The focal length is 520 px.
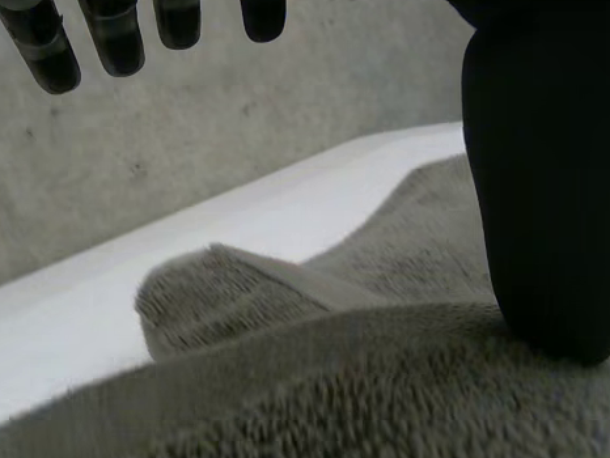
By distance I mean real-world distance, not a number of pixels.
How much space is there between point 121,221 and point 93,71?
191mm

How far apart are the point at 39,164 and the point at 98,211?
0.09m

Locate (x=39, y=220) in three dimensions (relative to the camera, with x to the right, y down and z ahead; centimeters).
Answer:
(-31.2, -1.0, 58.9)

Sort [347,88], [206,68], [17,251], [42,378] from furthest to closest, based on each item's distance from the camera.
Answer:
[347,88] > [206,68] > [17,251] > [42,378]

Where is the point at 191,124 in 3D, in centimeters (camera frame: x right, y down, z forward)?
(-16.0, -14.7, 72.2)

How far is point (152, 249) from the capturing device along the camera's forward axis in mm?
532

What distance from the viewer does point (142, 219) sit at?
0.68m

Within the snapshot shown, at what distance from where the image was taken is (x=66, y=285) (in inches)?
18.81

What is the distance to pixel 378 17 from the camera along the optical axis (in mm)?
978

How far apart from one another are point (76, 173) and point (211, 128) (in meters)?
0.21

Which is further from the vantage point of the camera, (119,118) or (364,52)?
(364,52)

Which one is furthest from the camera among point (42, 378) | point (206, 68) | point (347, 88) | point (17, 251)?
point (347, 88)

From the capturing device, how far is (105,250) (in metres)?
0.59

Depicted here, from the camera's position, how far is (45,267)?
59.1 cm

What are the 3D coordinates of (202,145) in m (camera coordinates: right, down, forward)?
(-0.148, -0.119, 0.734)

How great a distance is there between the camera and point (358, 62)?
3.100 feet

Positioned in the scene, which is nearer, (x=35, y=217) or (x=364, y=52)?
(x=35, y=217)

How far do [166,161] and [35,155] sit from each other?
0.551ft

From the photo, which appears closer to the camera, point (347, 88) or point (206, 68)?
point (206, 68)

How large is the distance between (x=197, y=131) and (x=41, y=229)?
251 mm

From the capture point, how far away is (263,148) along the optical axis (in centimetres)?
80.9

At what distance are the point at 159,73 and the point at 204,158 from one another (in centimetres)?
13.1

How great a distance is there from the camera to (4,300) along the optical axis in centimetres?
49.7
